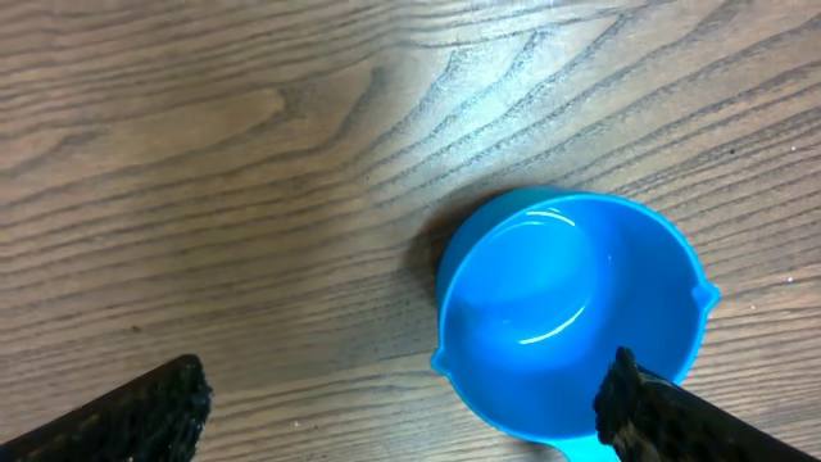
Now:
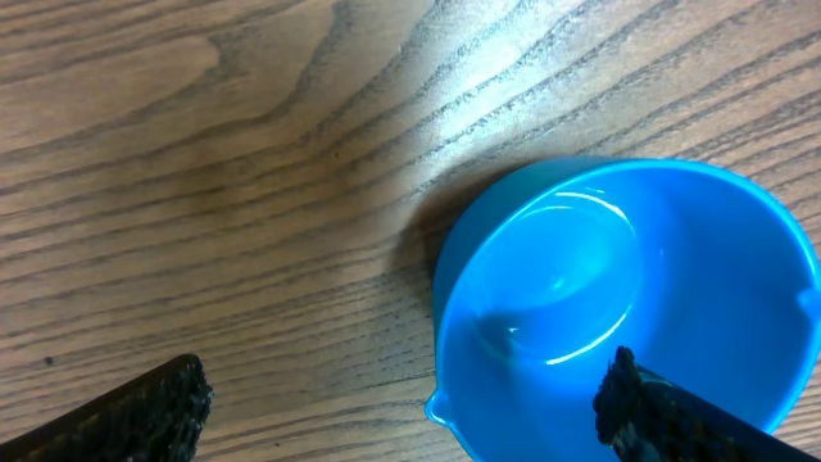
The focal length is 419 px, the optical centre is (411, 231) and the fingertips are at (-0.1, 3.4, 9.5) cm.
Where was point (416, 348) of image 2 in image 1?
[421, 329]
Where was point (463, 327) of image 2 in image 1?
[459, 314]
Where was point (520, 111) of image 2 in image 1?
[505, 150]
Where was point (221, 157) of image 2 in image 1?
[280, 176]
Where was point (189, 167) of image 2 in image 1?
[256, 183]
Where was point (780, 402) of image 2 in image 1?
[684, 360]
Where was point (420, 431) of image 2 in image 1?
[421, 397]
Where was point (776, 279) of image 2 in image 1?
[678, 280]
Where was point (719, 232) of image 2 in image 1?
[645, 246]
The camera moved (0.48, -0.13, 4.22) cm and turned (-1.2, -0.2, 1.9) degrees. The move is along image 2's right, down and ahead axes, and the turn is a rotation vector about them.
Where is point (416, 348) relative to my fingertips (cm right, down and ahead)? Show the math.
Same point in image 1: (421, 329)
Lens distortion: small
With the camera's turn undone = (421, 329) rotated by (1.2, 0.2, -1.9) degrees = (425, 319)
Shift in y = 319 - 348 = -29 px
Pixels from centre = 319 - 231 = 88 px
Depth = (focal length × move down - pixels from centre × move ahead) / shift = (419 × (-0.13) - 88 × 4.22) / (-29) = (-54.47 - 371.36) / (-29) = -425.83 / (-29) = 14.7 cm
Right of the camera = (x - centre x) × depth / focal length = (416 - 411) × 14.7 / 419 = 0.2 cm
Down from the camera = (y - centre y) × depth / focal length = (348 - 231) × 14.7 / 419 = 4.1 cm
Offset = (right, down, depth) - fingertips = (0.2, 4.1, 14.7) - (-0.1, 3.4, 9.5) = (0.3, 0.7, 5.2) cm
Would the fingertips close on that exact spot? no
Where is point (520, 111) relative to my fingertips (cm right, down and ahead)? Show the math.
Same point in image 1: (505, 150)
Lens distortion: small
With the camera's turn undone = (505, 150) rotated by (1.2, 0.2, -1.9) degrees = (504, 138)
Shift in y = 138 - 111 = 27 px
Pixels from centre = 138 - 231 = -93 px
Depth = (focal length × move down - pixels from centre × move ahead) / shift = (419 × (-0.13) - (-93) × 4.22) / 27 = (-54.47 - (-392.46)) / 27 = 337.99 / 27 = 12.5 cm
Right of the camera = (x - centre x) × depth / focal length = (520 - 411) × 12.5 / 419 = 3.3 cm
Down from the camera = (y - centre y) × depth / focal length = (111 - 231) × 12.5 / 419 = -3.6 cm
Offset = (right, down, depth) - fingertips = (3.3, -3.6, 12.5) - (-0.1, 3.4, 9.5) = (3.4, -7.0, 3.0) cm
Would the fingertips close on that exact spot? no
